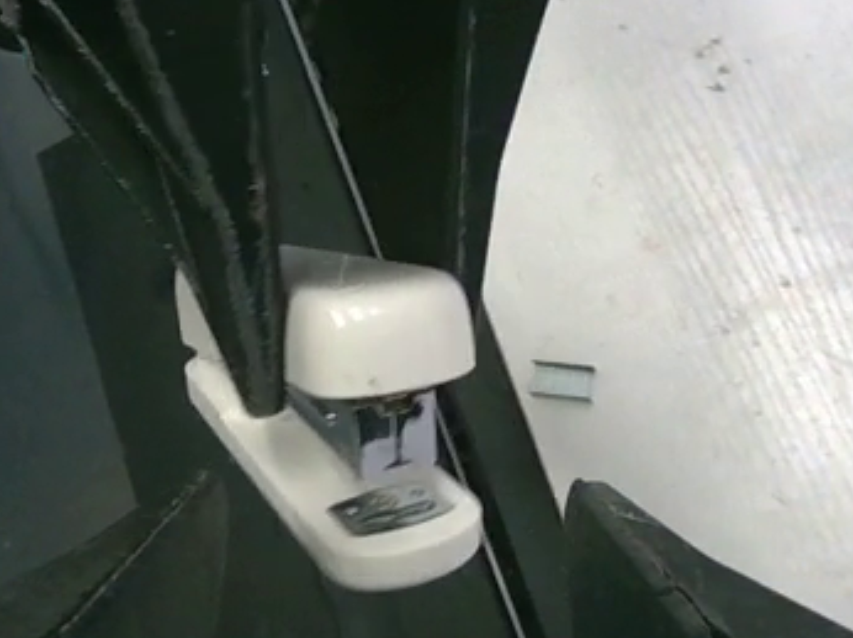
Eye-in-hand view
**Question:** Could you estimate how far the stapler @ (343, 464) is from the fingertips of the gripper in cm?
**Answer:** 2.7

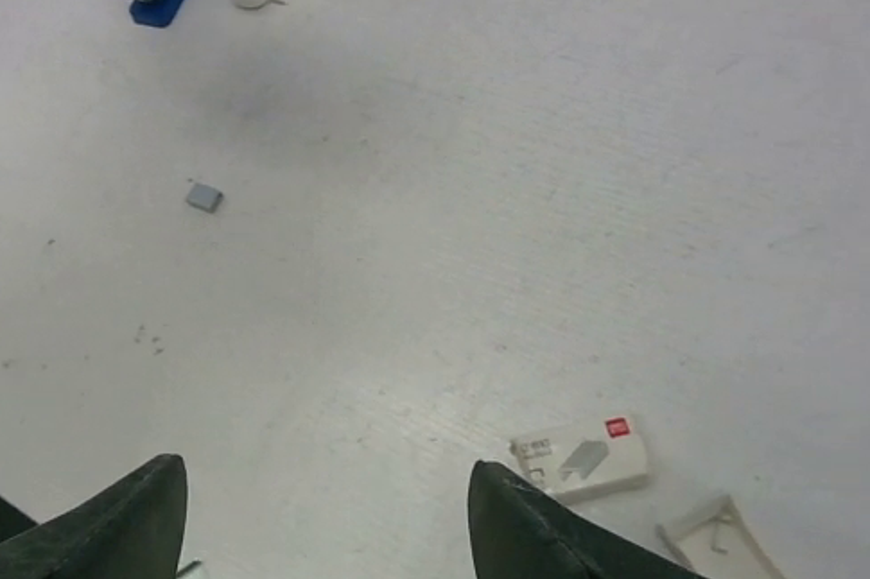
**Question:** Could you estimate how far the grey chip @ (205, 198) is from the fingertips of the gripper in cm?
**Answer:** 30.0

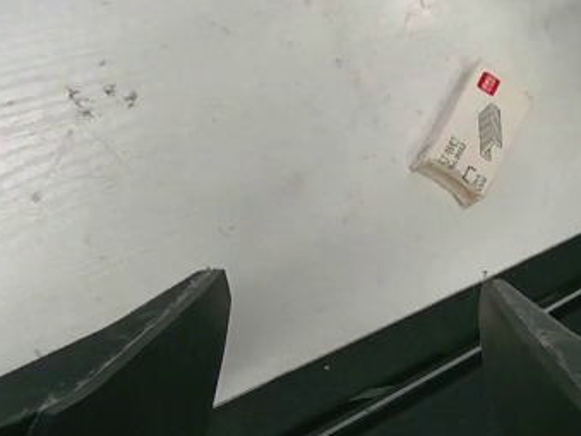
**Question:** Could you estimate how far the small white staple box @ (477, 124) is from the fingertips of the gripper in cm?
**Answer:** 14.6

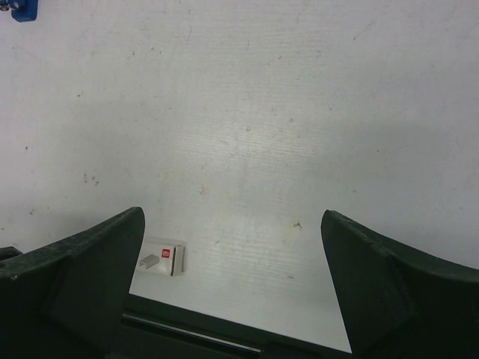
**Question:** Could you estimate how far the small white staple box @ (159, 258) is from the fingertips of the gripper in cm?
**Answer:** 17.5

